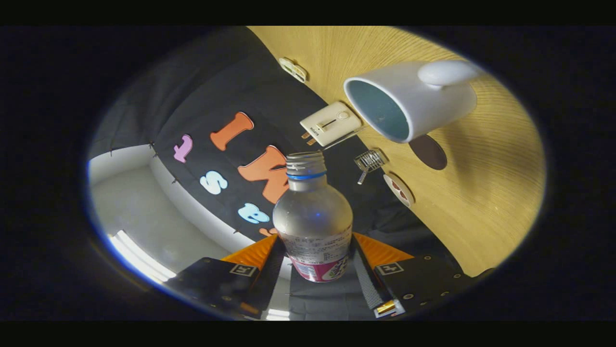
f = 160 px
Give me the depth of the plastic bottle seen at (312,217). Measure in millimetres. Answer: 100 millimetres
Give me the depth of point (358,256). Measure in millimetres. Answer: 101 millimetres
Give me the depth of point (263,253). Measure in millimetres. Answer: 99 millimetres
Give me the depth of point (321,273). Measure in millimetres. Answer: 117 millimetres
